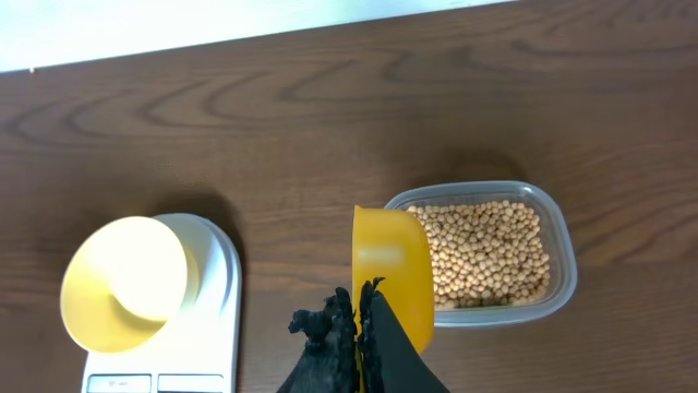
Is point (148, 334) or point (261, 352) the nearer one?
point (148, 334)

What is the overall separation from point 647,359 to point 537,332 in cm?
9.4

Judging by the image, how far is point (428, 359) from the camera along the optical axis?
1.110 ft

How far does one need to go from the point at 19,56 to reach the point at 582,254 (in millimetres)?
774

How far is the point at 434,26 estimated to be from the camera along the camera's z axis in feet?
1.546

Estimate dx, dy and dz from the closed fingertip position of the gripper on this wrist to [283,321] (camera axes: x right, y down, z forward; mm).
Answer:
(-65, 96, 270)

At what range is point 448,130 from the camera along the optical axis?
1.371ft

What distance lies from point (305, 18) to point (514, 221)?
14.63 inches

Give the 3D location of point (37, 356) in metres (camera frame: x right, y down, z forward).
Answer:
(-0.335, 0.176, 0.383)

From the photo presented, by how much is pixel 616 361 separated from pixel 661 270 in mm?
102

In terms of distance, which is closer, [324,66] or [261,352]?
[261,352]

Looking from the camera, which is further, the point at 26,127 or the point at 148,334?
the point at 26,127

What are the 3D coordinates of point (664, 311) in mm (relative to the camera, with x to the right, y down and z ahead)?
(299, 110, 329)

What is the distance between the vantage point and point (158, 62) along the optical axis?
50.3 centimetres

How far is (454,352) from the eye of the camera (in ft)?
1.107

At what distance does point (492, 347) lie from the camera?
0.335m

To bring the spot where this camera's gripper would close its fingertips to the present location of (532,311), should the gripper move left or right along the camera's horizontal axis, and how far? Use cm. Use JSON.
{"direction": "right", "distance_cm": 14.9}

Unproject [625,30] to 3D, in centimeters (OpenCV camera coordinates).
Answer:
(35.0, -20.5, 43.8)

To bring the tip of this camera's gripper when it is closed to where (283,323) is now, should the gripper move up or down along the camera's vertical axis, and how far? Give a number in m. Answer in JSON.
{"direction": "down", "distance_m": 0.098}

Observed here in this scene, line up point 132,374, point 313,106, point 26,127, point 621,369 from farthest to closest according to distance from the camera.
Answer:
1. point 26,127
2. point 313,106
3. point 132,374
4. point 621,369

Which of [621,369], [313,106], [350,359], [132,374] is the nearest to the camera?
[350,359]

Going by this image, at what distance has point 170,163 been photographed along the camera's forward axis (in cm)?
44.5

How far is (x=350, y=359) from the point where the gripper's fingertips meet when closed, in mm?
29

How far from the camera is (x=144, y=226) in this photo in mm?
335

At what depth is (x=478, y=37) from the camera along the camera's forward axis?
1.502 feet

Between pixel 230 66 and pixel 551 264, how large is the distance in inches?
17.71

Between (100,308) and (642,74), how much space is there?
64.3 centimetres
